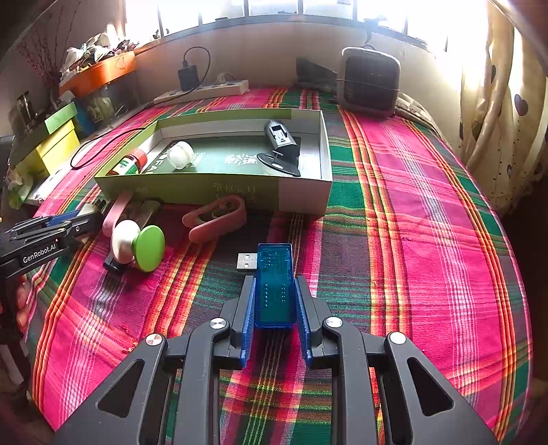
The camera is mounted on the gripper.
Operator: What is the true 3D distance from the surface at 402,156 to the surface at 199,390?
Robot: about 30.4 cm
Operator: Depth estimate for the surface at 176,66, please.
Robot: about 44.2 cm
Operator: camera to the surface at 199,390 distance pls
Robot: about 4.4 cm
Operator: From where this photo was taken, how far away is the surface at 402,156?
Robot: about 23.0 cm
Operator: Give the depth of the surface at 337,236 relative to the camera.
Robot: about 15.2 cm
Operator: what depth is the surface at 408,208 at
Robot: about 16.9 cm
